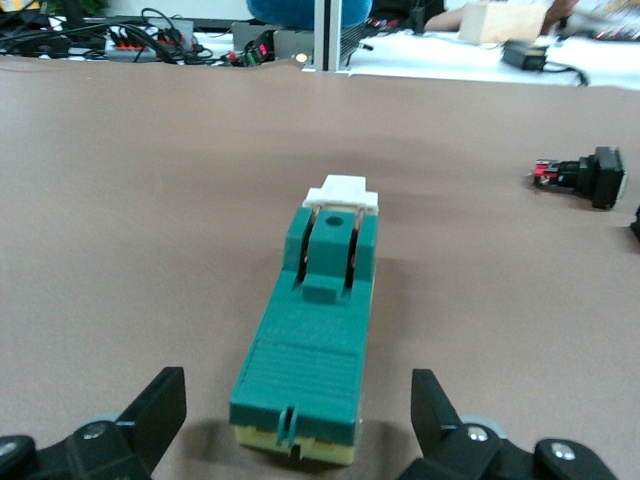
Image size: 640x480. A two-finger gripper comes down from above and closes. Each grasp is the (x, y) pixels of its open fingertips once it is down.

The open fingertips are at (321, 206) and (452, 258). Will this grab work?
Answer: No

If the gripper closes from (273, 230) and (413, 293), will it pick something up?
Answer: Yes

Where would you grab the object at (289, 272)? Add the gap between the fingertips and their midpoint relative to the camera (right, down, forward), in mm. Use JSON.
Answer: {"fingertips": [[258, 292], [393, 311]], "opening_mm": 65, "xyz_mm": [1, 27, 183]}

